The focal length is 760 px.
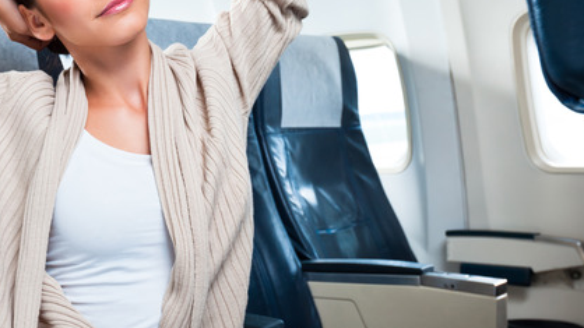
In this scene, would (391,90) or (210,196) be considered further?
(391,90)

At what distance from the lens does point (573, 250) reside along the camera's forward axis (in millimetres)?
3183

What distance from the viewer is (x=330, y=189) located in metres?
2.87

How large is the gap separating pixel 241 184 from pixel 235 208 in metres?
0.05

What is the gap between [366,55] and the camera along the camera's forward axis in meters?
3.79

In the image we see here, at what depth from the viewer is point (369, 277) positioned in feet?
8.00

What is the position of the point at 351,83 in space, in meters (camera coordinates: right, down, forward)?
(0.23, -0.32, 3.06)

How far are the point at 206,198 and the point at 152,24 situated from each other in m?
0.93

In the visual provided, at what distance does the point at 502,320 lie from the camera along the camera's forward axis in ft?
7.38

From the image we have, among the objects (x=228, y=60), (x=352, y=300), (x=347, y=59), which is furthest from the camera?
(x=347, y=59)

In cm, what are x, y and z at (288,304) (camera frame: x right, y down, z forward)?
(-1, 40, 223)

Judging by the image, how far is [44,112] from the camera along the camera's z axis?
1324 mm

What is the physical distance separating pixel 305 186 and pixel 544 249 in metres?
1.12

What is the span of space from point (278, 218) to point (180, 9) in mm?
2194

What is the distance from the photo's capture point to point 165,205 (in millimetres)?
1298

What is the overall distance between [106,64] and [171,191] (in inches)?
10.9

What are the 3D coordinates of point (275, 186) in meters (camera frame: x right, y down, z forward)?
(-0.06, 0.07, 2.55)

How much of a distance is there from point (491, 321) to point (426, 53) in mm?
1543

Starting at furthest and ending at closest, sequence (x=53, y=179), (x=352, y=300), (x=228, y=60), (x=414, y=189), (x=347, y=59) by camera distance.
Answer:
(x=414, y=189) → (x=347, y=59) → (x=352, y=300) → (x=228, y=60) → (x=53, y=179)

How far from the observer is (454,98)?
3.45 meters

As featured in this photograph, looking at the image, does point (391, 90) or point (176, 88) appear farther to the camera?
point (391, 90)

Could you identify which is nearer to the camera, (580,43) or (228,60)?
(580,43)

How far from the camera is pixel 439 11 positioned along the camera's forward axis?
3351 mm
